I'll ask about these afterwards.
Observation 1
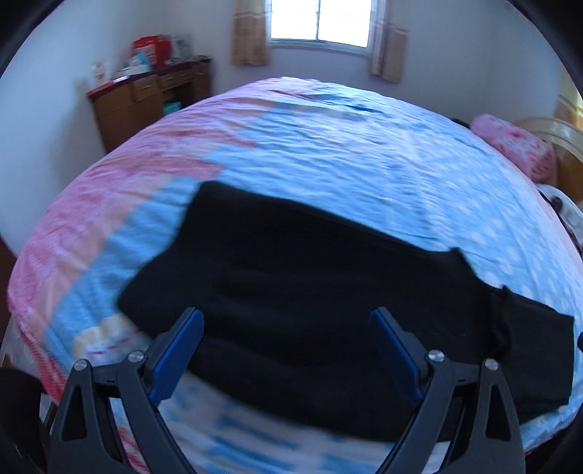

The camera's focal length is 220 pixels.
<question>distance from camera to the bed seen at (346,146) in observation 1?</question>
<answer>35.1 centimeters, roughly.</answer>
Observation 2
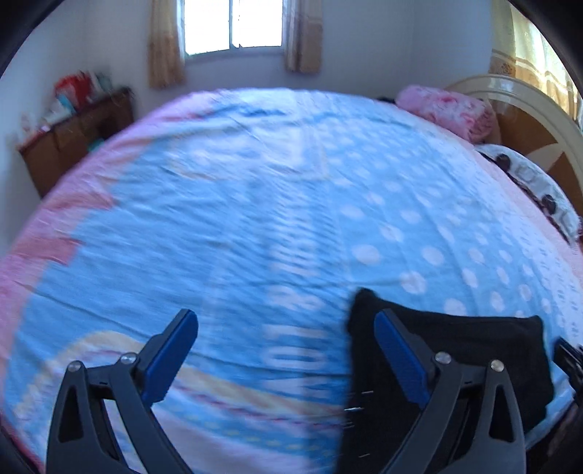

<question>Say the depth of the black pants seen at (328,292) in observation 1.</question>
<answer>Approximately 14.3 centimeters.</answer>
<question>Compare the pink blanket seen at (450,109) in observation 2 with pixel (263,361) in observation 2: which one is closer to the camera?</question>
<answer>I'd say pixel (263,361) in observation 2.</answer>
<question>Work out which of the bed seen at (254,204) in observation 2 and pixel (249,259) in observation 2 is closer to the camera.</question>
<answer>Pixel (249,259) in observation 2 is nearer.</answer>
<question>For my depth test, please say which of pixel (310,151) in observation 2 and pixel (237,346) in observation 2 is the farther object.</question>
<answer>Pixel (310,151) in observation 2, I'd say.</answer>
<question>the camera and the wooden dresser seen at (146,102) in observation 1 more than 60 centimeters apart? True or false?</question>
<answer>True.</answer>
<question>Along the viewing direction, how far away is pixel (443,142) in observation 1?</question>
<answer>About 48.1 centimeters from the camera.</answer>
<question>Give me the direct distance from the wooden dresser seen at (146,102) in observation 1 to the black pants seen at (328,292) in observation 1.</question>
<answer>Roughly 179.3 centimeters.</answer>
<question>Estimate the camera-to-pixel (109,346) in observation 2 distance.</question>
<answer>Looks like 13.5 centimeters.</answer>
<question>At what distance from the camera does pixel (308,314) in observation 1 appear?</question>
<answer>I'd say 13.0 centimeters.</answer>
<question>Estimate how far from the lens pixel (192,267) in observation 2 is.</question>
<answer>20.6 centimeters from the camera.</answer>
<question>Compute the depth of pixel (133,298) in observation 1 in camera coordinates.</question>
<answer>Maybe 11.7 centimeters.</answer>
